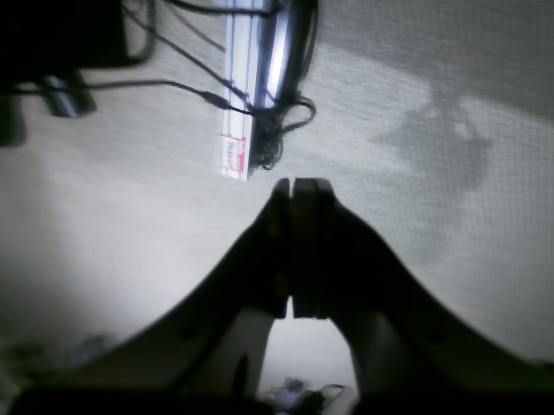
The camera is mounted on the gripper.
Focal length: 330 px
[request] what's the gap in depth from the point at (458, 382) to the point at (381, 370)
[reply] Around 2.3 cm
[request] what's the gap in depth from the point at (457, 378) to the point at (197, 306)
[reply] Around 2.0 cm
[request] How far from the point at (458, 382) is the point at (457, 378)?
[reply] Around 0.1 cm
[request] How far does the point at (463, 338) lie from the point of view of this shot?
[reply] Around 5.4 cm
